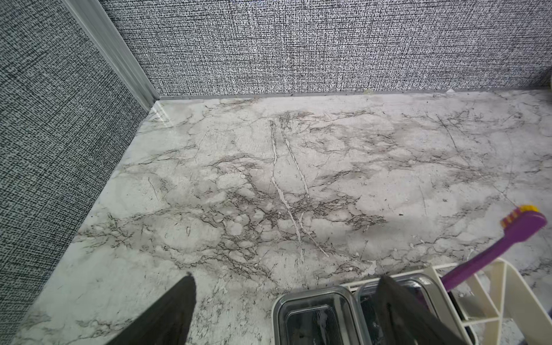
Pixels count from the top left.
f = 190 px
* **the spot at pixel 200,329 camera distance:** 25.8 centimetres
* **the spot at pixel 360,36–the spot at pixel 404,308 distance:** 50.9 centimetres
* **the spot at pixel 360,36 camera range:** 42.9 centimetres
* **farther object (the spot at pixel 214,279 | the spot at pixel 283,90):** The spot at pixel 283,90
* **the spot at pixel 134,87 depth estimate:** 48.7 centimetres
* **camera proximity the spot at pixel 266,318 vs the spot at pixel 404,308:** The spot at pixel 404,308
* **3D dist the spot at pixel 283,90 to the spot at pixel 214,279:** 44.7 centimetres
